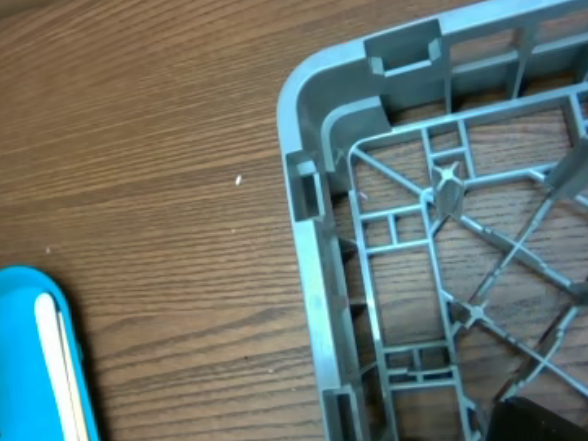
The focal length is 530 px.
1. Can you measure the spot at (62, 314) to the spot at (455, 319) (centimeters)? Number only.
24.1
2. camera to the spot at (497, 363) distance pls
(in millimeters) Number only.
278
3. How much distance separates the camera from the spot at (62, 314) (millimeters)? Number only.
335
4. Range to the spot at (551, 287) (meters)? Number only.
0.276
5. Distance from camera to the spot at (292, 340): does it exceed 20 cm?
yes
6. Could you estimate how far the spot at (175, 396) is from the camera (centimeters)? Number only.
32.3
